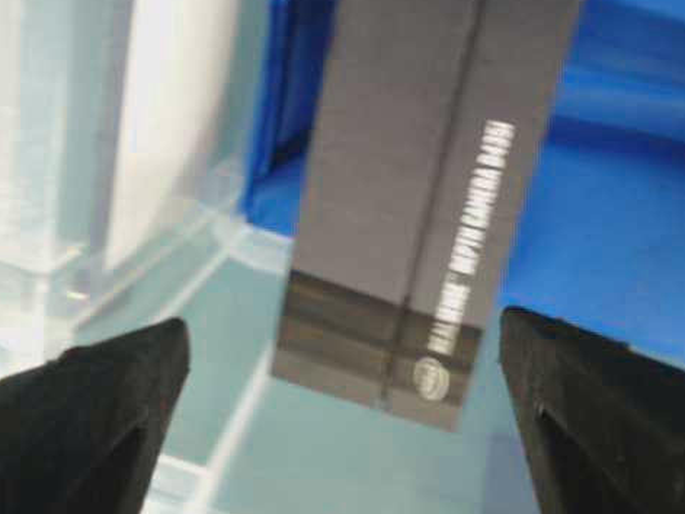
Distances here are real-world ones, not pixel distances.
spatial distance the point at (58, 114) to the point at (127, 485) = 87 mm.
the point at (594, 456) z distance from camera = 116 mm.
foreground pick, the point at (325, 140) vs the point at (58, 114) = The point at (58, 114).
